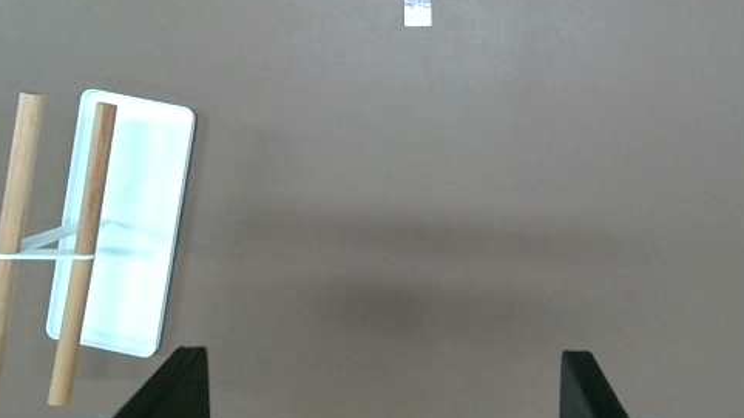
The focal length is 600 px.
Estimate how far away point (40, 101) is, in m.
0.422
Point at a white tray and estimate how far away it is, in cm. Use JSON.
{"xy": [153, 133], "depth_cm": 54.7}
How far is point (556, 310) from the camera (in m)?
0.551
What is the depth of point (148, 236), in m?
0.552
